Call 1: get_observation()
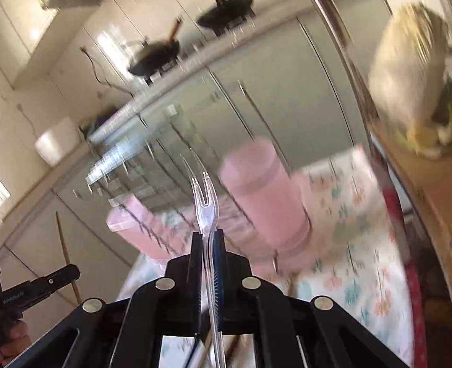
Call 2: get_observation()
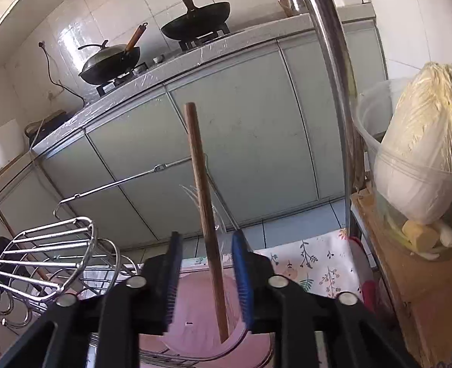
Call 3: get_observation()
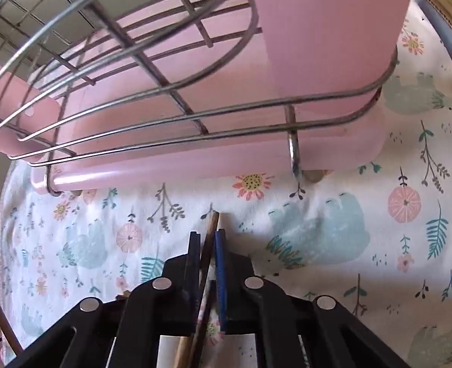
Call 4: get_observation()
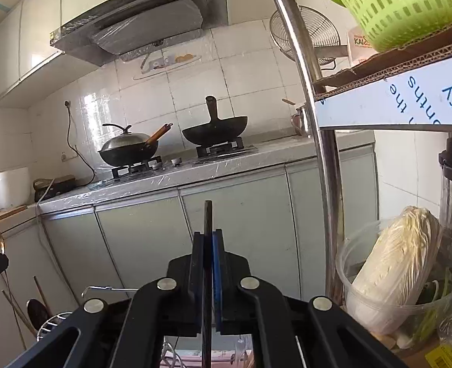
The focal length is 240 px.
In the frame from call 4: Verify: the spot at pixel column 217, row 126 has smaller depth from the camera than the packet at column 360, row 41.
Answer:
Nope
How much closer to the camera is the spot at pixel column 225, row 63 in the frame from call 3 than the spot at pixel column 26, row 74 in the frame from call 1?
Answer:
1049 millimeters
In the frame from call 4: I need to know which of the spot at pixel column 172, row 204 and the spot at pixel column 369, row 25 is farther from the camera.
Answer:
The spot at pixel column 172, row 204
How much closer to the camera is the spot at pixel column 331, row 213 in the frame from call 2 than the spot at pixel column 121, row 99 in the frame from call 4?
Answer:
370 millimeters
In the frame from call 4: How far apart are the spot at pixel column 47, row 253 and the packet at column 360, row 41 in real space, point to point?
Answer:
1373 millimeters
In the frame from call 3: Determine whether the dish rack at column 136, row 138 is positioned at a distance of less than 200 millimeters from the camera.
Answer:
Yep
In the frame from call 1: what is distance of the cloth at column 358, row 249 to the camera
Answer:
250 millimeters
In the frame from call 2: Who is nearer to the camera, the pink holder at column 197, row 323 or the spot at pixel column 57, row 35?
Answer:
The pink holder at column 197, row 323
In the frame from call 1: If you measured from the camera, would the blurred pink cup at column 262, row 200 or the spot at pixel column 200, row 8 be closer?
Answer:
The blurred pink cup at column 262, row 200
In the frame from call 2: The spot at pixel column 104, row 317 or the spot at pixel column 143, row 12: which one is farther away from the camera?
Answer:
The spot at pixel column 143, row 12
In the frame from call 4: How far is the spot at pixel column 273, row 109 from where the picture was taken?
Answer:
1304 millimeters
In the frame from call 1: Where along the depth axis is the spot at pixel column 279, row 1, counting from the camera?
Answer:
1005 millimeters
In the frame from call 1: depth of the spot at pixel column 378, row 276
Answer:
209 millimeters
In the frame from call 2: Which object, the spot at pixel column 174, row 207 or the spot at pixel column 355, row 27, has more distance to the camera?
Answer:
The spot at pixel column 174, row 207
